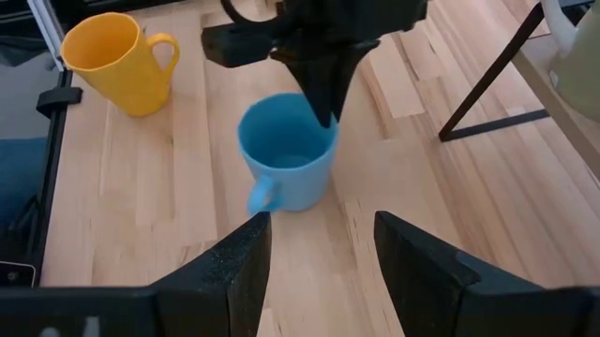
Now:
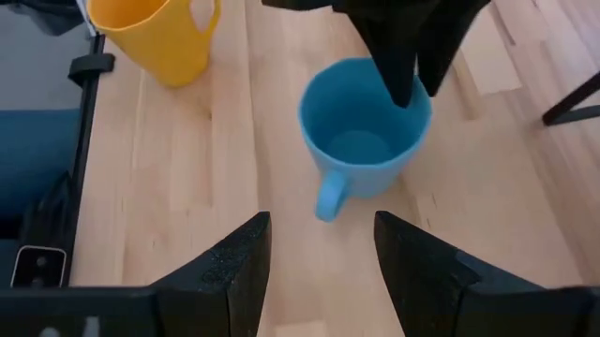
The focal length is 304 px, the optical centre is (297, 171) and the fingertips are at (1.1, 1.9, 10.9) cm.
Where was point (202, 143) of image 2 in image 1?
[165, 165]
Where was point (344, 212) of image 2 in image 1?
[287, 217]
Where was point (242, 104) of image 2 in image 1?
[200, 130]
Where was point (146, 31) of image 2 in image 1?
[114, 71]
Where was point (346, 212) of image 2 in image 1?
[288, 217]
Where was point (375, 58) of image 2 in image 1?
[305, 92]
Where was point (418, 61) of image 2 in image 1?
[332, 95]
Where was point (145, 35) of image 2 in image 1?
[113, 74]
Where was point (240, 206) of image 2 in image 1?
[200, 218]
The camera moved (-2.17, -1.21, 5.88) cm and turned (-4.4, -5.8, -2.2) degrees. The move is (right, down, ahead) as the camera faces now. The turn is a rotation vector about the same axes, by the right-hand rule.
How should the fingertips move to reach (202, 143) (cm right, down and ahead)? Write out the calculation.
In image 1: (165, 165)
Lens distortion: small
Corrected for the turn = (165, 165) rotated by (4.4, 5.8, 2.2) degrees = (200, 138)
Disparity in y = 138 - 143 = -5 px, too small to triangulate
Depth by eye ≈ 32.9 cm
Right of the camera = (x - centre x) * depth / focal length = (202 - 297) * 32.9 / 304 = -10.3 cm
Down from the camera = (y - centre y) * depth / focal length = (143 - 171) * 32.9 / 304 = -3.0 cm
Offset = (right, down, depth) - fingertips = (-10.3, -3.0, 32.9) - (1.1, 1.9, 10.9) = (-11.4, -4.9, 22.0) cm
Between the fingers? no
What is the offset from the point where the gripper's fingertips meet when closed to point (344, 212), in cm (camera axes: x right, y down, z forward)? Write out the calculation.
In image 1: (287, 217)
Lens distortion: small
Corrected for the turn = (287, 217) rotated by (4.4, 5.8, 2.2) degrees = (316, 194)
Disparity in x = 316 - 344 = -28 px
Pixels from centre = 316 - 297 = 19 px
Depth = (focal length * move right - pixels from centre * move ahead) / disparity = (304 * (-2.17) - 19 * 5.88) / (-28) = (-659.68 - 111.72) / (-28) = -771.4 / (-28) = 27.6 cm
Right of the camera = (x - centre x) * depth / focal length = (344 - 297) * 27.6 / 304 = 4.3 cm
Down from the camera = (y - centre y) * depth / focal length = (212 - 171) * 27.6 / 304 = 3.7 cm
Offset = (right, down, depth) - fingertips = (4.3, 3.7, 27.6) - (1.1, 1.9, 10.9) = (3.2, 1.8, 16.7) cm
Between the fingers? no
